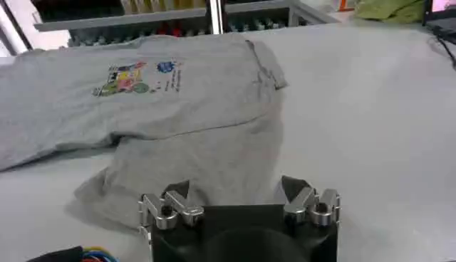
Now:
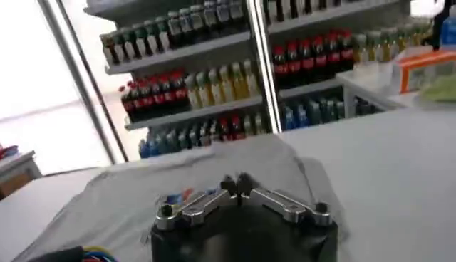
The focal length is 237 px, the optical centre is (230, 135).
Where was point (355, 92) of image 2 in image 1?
[299, 9]
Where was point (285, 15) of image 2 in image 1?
out of view
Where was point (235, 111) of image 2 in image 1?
[176, 23]
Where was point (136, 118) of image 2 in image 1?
[50, 16]
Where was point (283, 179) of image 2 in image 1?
[212, 73]
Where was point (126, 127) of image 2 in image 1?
[36, 26]
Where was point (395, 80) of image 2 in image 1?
[335, 0]
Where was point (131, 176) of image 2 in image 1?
[38, 68]
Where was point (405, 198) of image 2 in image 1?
[319, 88]
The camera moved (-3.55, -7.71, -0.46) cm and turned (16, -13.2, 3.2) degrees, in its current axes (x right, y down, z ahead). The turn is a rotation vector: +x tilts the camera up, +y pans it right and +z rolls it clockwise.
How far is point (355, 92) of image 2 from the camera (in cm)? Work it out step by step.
Same point in image 1: (299, 9)
Lens distortion: small
Without the rotation = (299, 9) rotated by (-16, 13.2, -3.2) degrees = (347, 73)
Shift in y = 73 − 92 = -19 px
Pixels from centre = 73 − 135 = -62 px
Depth = (focal length × move down − pixels from centre × move ahead) / shift = (237 × (-7.71) − (-62) × (-0.46)) / (-19) = (-1827.27 − 28.52) / (-19) = -1855.79 / (-19) = 97.7 cm
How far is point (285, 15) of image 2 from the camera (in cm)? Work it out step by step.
Same point in image 1: out of view, so can't triangulate
Depth by eye ≈ 124.7 cm
